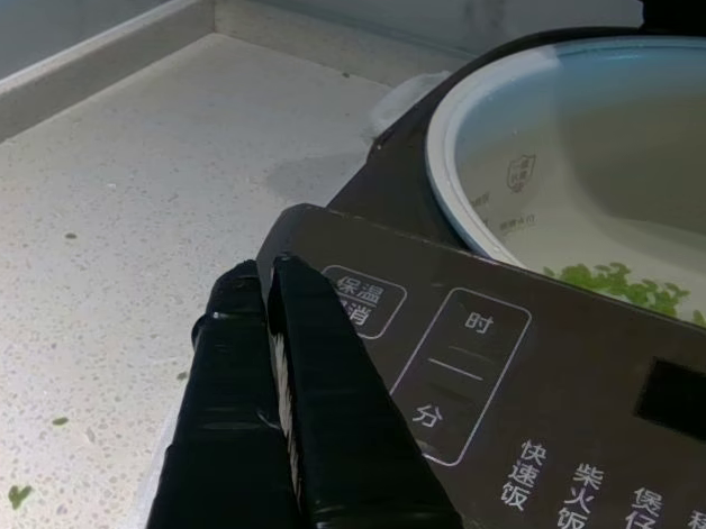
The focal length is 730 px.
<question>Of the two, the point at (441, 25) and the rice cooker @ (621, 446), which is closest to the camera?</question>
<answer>the rice cooker @ (621, 446)</answer>
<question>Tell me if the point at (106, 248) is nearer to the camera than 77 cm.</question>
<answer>yes</answer>
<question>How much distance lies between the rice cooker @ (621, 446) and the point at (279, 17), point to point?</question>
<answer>approximately 66.3 cm</answer>
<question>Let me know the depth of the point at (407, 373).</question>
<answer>approximately 16.5 cm</answer>
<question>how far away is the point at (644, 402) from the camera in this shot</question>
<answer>approximately 16.0 cm</answer>
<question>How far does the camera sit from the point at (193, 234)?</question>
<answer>approximately 50.2 cm</answer>
